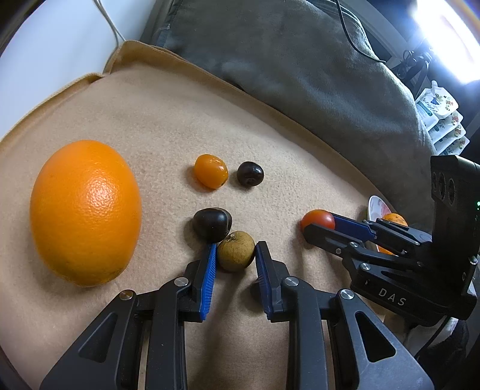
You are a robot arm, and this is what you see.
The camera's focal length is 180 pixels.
[request] the small orange tomato at column 210, row 171 how wide
[centimetres] Answer in JSON.
[reply] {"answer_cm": 2.7}
[request] Depth to the grey blanket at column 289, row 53, please. [centimetres] Answer in JSON.
[reply] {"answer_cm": 17.1}
[request] As seen in the photo, which lies farther from the camera: the small orange tomato at column 210, row 171 or the red tomato at column 320, row 217? Answer in JSON.
[reply] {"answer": "red tomato"}
